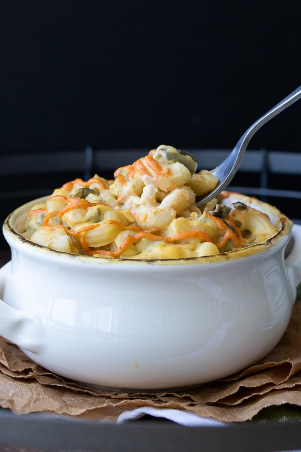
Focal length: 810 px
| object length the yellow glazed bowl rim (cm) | 12.3 |
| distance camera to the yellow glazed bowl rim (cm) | 33.2 |
